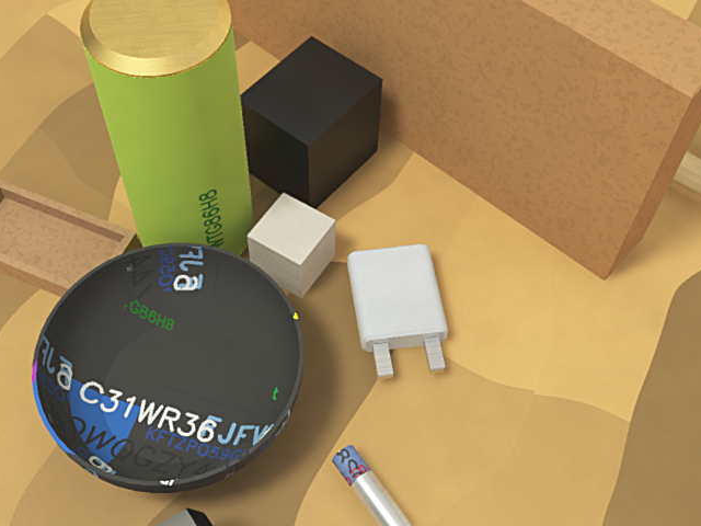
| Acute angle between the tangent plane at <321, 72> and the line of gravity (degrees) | 90 |
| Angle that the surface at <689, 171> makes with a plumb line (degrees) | 90 |
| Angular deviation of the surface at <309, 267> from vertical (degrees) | 0 |
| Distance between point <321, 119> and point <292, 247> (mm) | 58 |
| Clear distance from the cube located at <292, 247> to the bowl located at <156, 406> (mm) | 16 |
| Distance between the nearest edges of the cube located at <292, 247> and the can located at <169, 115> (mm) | 7 |
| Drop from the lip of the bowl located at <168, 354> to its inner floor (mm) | 32 |
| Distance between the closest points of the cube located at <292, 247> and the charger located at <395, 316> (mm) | 9 |
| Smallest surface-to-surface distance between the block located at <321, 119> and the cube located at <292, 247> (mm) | 12 |
